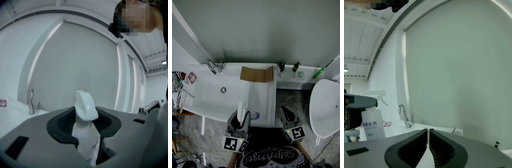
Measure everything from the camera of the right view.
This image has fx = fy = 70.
[request] I need to know which of pixel [390, 50] and pixel [452, 37] is farther from the camera.
[reply] pixel [390, 50]
[request] depth of pixel [419, 101]
I need it in metres.
[reply] 0.861 m
[request] Depth to pixel [484, 126], please. I need it in metres.
[reply] 0.405 m
[request] distance from camera to pixel [421, 73]? I need it in metres.
[reply] 0.875 m
[request] Say whether pixel [449, 90] is located less than 0.3 m from the camera that shot this. Write 1 for yes and 0 for no.
[reply] 0
[request] Give an estimate of the distance between pixel [484, 126] and pixel [452, 37]. I need it in metres.
[reply] 0.939 m
